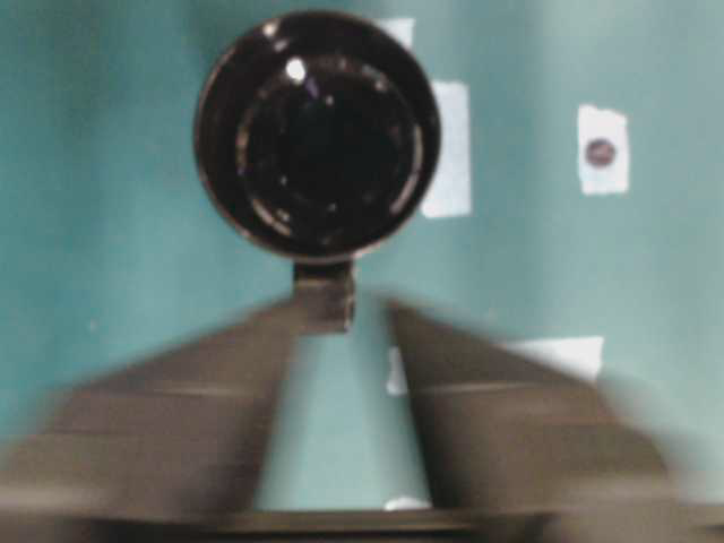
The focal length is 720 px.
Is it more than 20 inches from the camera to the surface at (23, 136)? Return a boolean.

false

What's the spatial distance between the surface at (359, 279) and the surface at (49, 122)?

approx 13.3 centimeters

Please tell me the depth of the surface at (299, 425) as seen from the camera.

It's 27.4 centimeters away.

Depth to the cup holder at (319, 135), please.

Looks like 26.0 centimeters.

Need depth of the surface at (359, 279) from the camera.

Estimated at 27.1 centimeters.

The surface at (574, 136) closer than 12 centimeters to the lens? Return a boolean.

false

